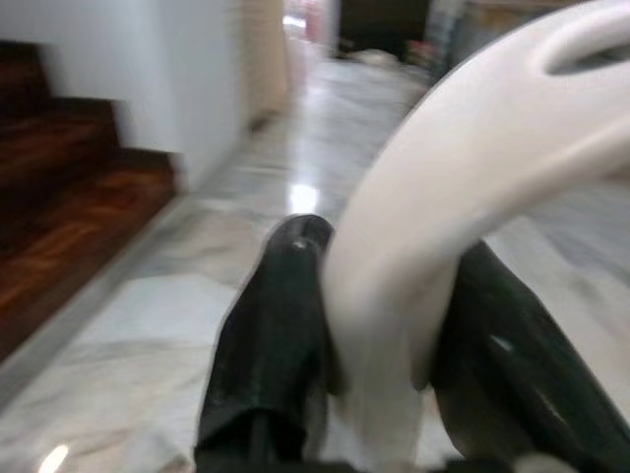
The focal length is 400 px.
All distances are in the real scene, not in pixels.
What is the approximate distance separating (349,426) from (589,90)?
0.243ft

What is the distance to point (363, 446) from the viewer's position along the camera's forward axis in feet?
0.259

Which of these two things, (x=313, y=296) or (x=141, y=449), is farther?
(x=141, y=449)

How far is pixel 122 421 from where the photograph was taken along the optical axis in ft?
2.830

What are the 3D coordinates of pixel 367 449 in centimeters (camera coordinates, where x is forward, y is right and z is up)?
(8.0, 1.0, -4.4)

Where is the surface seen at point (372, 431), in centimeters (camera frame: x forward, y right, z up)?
(7.7, 1.1, -3.9)

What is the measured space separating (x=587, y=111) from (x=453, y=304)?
4.0 centimetres

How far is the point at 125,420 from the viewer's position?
864mm

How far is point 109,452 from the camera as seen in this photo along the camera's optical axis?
82.1 cm

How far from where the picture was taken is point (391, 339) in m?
0.062

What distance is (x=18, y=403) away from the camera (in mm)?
886

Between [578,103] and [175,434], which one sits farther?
[175,434]

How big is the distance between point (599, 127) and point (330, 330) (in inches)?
2.20

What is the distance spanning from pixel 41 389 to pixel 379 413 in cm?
110.2

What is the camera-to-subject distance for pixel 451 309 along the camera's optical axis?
6.5cm

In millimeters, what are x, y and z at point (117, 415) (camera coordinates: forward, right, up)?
(870, -435, -404)

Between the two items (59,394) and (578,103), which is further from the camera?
(59,394)

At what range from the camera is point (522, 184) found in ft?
0.240

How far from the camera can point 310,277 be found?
2.57 inches

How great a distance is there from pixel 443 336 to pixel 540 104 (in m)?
0.047
